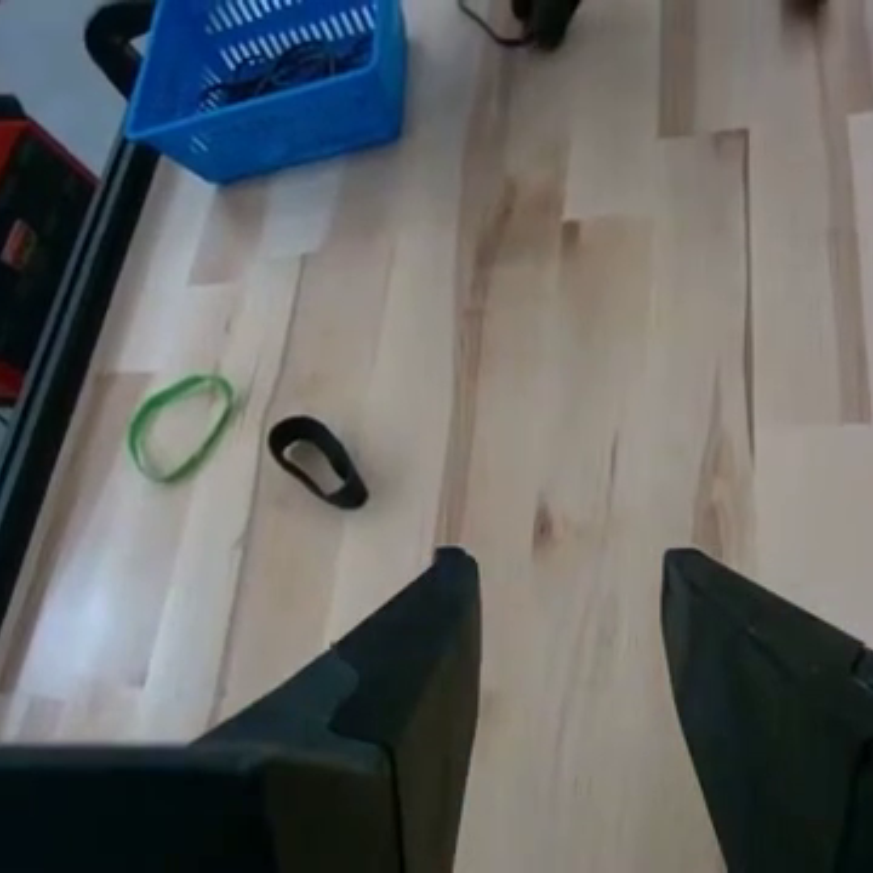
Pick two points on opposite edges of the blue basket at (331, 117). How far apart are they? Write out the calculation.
Physical span: about 15.3 cm
Opposite edges: (134, 92), (403, 92)
Span in pixels = 403 - 134 = 269 px
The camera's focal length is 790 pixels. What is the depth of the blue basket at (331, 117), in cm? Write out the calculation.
Depth = focal length * physical span / span in pixels = 790 * 15.3 / 269 = 44.9 cm
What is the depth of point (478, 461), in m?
0.345
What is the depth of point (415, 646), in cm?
7.5
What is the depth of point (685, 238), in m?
0.357
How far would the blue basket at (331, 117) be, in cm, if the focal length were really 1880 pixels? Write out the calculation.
Depth = focal length * physical span / span in pixels = 1880 * 15.3 / 269 = 106.9 cm
